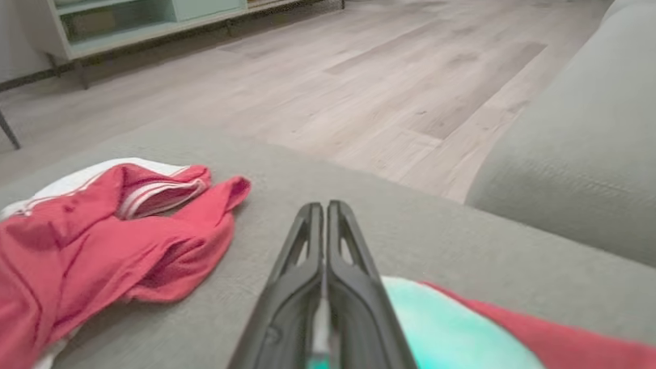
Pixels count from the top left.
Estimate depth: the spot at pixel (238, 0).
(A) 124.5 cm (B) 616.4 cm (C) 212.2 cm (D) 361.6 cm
C
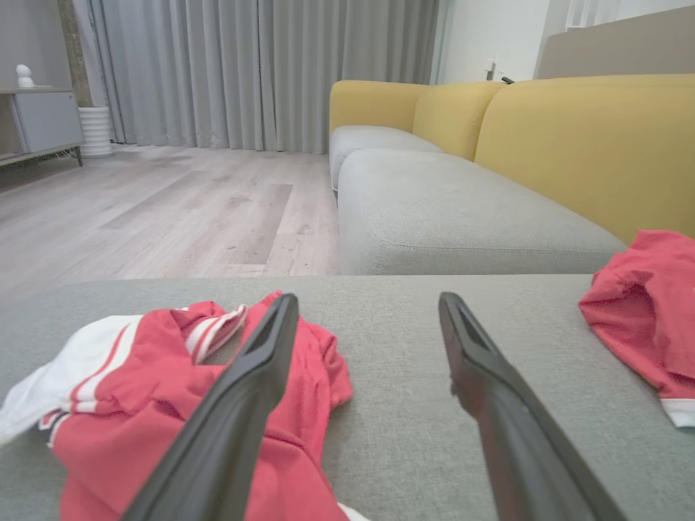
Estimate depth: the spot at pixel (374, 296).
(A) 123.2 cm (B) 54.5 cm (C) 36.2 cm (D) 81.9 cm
C
